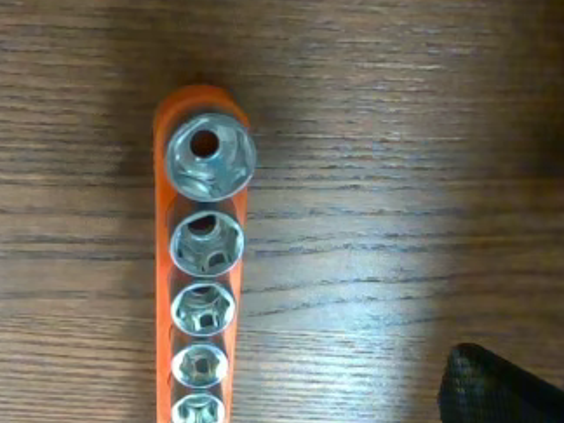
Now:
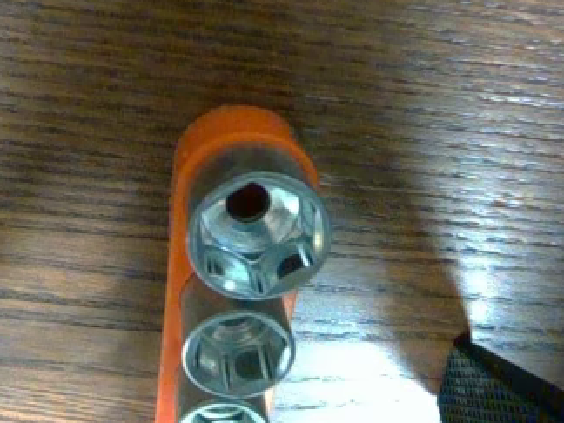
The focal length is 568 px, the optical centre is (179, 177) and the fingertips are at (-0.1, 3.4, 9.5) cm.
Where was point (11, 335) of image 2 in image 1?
[46, 271]
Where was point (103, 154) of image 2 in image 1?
[104, 126]
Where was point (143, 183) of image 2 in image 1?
[134, 145]
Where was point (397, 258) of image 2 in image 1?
[319, 186]
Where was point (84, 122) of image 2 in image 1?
[90, 104]
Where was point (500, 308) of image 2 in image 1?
[399, 219]
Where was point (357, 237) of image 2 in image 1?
[288, 173]
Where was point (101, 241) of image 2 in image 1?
[107, 191]
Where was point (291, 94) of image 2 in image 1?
[229, 74]
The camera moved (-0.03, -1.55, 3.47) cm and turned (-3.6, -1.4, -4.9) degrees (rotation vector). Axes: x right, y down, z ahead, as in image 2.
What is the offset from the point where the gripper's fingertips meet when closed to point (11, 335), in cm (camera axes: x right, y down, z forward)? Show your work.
In image 1: (46, 271)
Lens distortion: small
Corrected for the turn = (46, 271) rotated by (3.6, 1.4, 4.9) degrees = (56, 223)
Disparity in y = 223 - 335 = -112 px
Pixels from centre = 223 - 177 = 46 px
Depth = (focal length * move down - pixels from centre * move ahead) / disparity = (568 * (-1.55) - 46 * 3.47) / (-112) = (-880.4 - 159.62) / (-112) = -1040.02 / (-112) = 9.3 cm
Right of the camera = (x - centre x) * depth / focal length = (11 - 179) * 9.3 / 568 = -2.8 cm
Down from the camera = (y - centre y) * depth / focal length = (335 - 177) * 9.3 / 568 = 2.6 cm
From the fingertips = (right, down, depth) - fingertips = (-2.8, 2.6, 9.3) - (-0.1, 3.4, 9.5) = (-2.7, -0.8, -0.2) cm
If I closed now, would that point be between the fingertips? maybe
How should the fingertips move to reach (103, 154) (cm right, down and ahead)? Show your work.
In image 1: (104, 126)
Lens distortion: small
Corrected for the turn = (104, 126) rotated by (3.6, 1.4, 4.9) degrees = (124, 84)
Disparity in y = 84 - 154 = -70 px
Pixels from centre = 84 - 177 = -93 px
Depth = (focal length * move down - pixels from centre * move ahead) / disparity = (568 * (-1.55) - (-93) * 3.47) / (-70) = (-880.4 - (-322.71)) / (-70) = -557.69 / (-70) = 8.0 cm
Right of the camera = (x - centre x) * depth / focal length = (103 - 179) * 8.0 / 568 = -1.1 cm
Down from the camera = (y - centre y) * depth / focal length = (154 - 177) * 8.0 / 568 = -0.3 cm
From the fingertips = (right, down, depth) - fingertips = (-1.1, -0.3, 8.0) - (-0.1, 3.4, 9.5) = (-1.0, -3.7, -1.5) cm
If I closed now, would that point be between the fingertips? no
